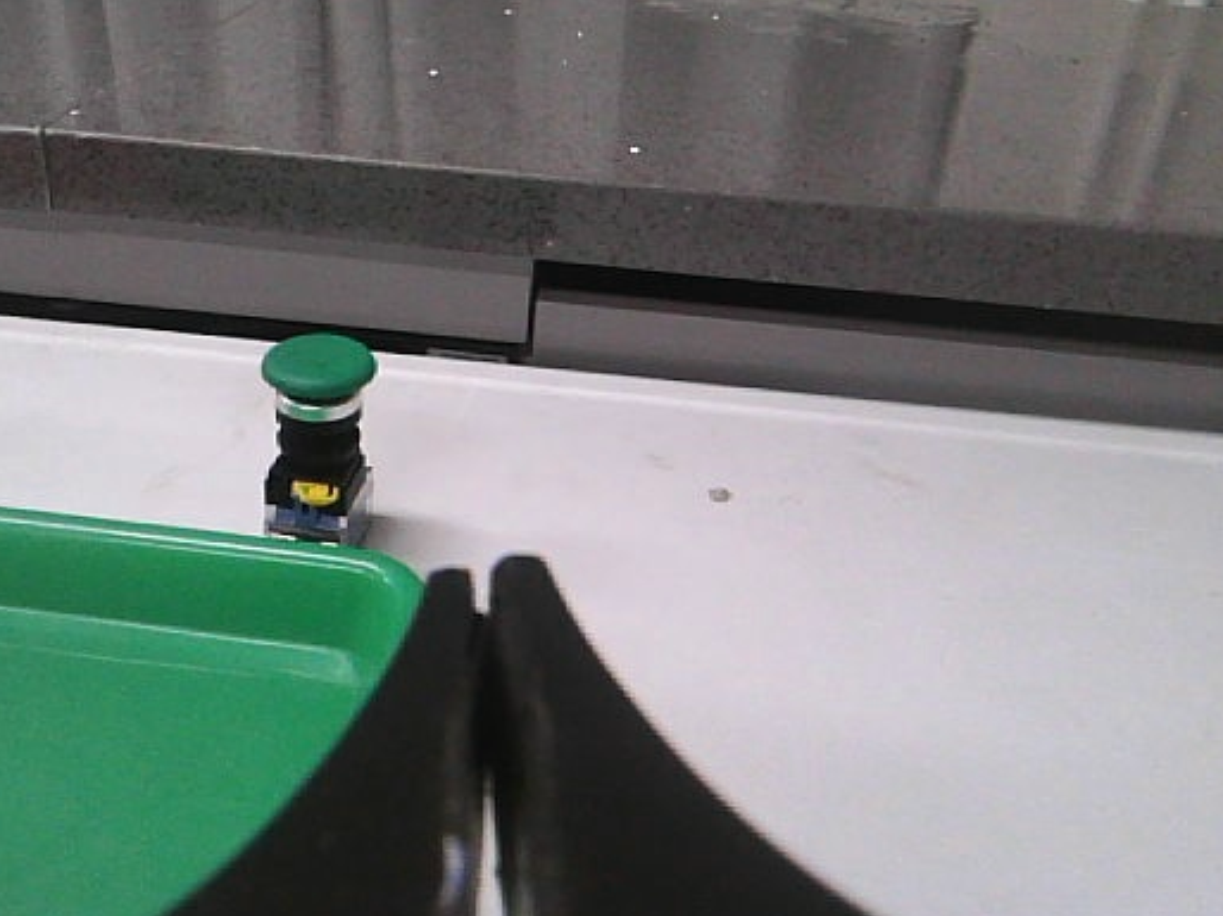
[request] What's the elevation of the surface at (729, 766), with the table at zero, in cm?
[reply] 0.0 centimetres
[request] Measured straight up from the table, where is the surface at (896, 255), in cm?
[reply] 7.6 centimetres
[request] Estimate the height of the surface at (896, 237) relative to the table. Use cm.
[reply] 8.3 centimetres
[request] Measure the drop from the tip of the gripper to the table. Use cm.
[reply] 18.4 centimetres
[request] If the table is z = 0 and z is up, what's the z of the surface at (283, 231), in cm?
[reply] 6.0 centimetres
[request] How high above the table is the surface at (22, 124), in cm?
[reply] 9.7 centimetres
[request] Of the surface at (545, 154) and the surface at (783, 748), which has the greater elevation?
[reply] the surface at (545, 154)
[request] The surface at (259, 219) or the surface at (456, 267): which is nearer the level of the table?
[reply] the surface at (456, 267)
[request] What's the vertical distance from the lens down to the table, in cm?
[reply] 26.5 centimetres
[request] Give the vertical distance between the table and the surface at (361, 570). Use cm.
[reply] 2.7 centimetres
